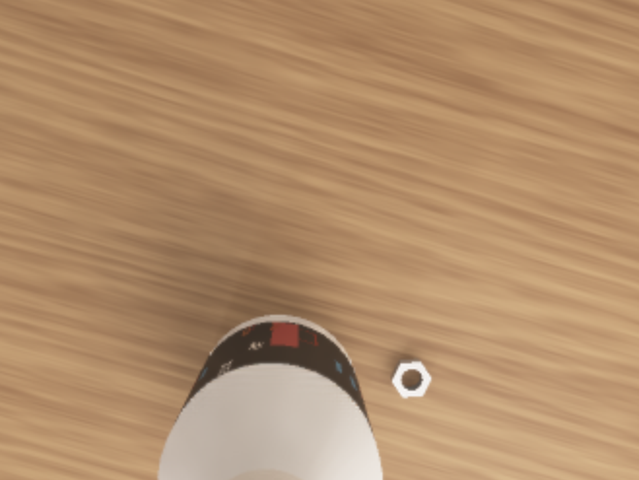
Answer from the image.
Give the depth of the nut seen at (414, 389) relative to the camera. -> Its depth is about 332 mm.
What depth would a depth sensor at the camera report for the bottle seen at (282, 440)? -> About 215 mm.
So how far away from us is the point at (119, 436) in this picture? -> Around 337 mm.
What's the range from the camera to the point at (35, 105)? -> It's roughly 328 mm from the lens.
the depth at the point at (65, 121)? -> It's 328 mm away.
How far away does the point at (535, 407) sit from the point where this was shot? -> That's 340 mm.
how far away is the nut seen at (414, 389) from the bottle seen at (282, 440) -> Somewhere around 125 mm.
How far does the camera sit from the point at (470, 98)? -> It's about 331 mm away.
